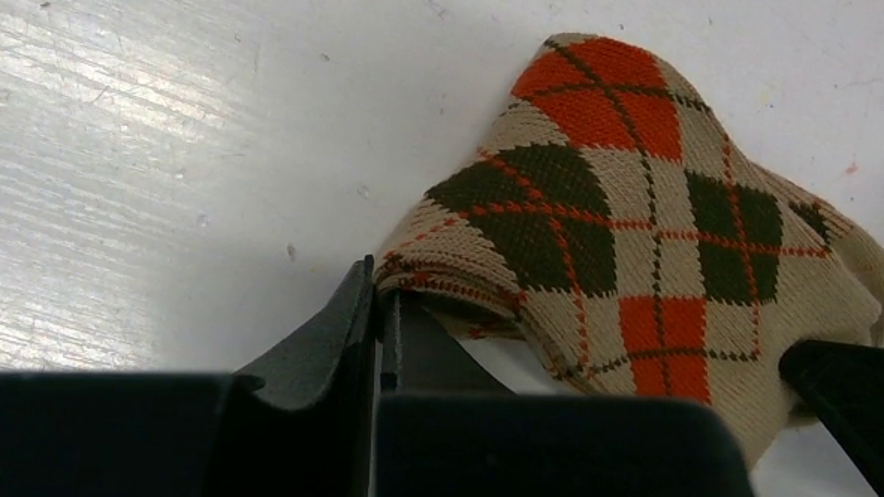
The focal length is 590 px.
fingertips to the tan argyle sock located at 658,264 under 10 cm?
yes

